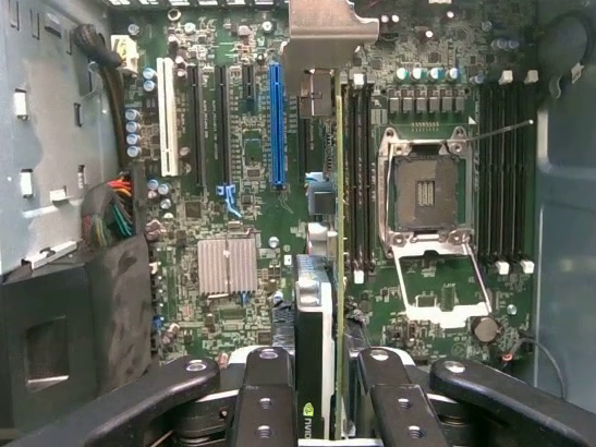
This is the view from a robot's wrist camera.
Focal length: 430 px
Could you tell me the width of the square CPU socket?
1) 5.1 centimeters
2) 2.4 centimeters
1) 5.1 centimeters
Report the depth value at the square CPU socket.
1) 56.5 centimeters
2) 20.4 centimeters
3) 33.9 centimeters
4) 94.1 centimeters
3) 33.9 centimeters
